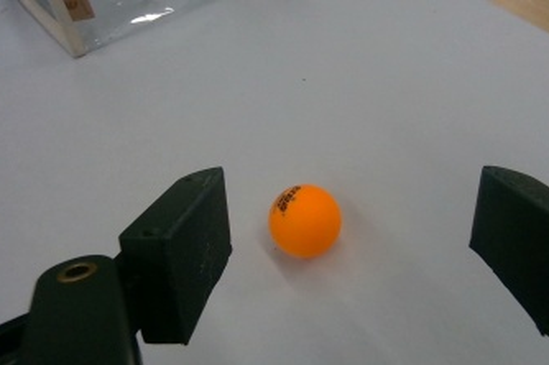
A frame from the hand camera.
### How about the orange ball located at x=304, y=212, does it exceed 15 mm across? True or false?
True.

